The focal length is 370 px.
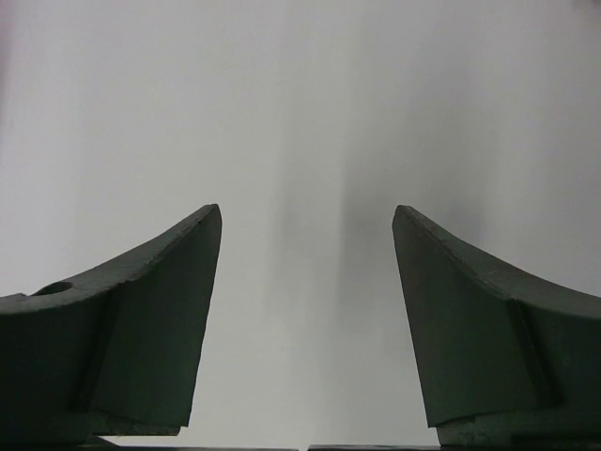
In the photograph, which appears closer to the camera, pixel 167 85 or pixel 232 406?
pixel 232 406

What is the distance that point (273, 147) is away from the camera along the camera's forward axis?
29.5cm

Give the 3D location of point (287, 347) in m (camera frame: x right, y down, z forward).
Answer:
(-0.012, 0.082, 0.252)

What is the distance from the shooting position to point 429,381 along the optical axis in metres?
0.114

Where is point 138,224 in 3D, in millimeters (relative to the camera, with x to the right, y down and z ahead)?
(-157, -4, 346)

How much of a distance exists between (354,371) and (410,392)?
0.035m

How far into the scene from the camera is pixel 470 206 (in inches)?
8.62

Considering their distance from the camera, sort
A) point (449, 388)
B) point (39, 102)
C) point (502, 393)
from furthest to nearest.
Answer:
point (39, 102) > point (449, 388) > point (502, 393)

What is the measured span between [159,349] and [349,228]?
0.568 ft

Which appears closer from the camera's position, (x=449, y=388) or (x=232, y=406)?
(x=449, y=388)

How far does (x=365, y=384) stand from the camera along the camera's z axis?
0.224 meters

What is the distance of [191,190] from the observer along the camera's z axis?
325 millimetres

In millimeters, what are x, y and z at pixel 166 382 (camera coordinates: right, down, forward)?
(-38, 43, 101)

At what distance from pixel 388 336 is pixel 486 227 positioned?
0.285 feet

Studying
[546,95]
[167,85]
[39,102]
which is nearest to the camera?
[546,95]

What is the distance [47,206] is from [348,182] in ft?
1.215

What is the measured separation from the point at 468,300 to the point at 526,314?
2.1cm

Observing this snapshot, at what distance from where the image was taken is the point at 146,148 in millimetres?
365

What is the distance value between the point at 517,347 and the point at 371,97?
0.229 m

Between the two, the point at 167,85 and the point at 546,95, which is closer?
the point at 546,95

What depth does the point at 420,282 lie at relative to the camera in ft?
0.397

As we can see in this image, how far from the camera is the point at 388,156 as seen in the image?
249mm

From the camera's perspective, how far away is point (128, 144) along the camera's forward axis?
1.246 feet
